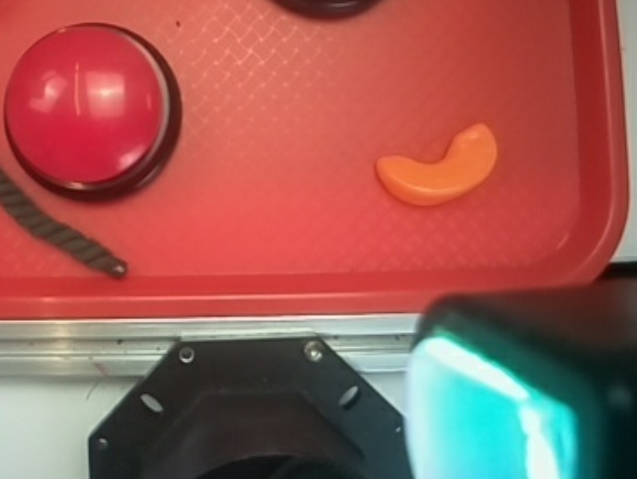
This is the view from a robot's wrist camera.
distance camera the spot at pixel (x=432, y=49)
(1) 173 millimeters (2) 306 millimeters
(2) 306 millimeters
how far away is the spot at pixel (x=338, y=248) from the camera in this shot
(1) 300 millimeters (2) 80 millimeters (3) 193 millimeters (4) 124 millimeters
(1) 300 millimeters
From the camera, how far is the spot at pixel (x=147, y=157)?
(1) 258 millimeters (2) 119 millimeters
(1) 258 millimeters
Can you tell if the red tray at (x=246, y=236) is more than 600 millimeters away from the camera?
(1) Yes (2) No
(2) No
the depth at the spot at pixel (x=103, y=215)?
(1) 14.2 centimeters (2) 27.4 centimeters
(2) 27.4 centimeters
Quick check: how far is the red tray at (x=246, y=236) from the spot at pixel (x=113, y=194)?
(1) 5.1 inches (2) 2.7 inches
(2) 2.7 inches
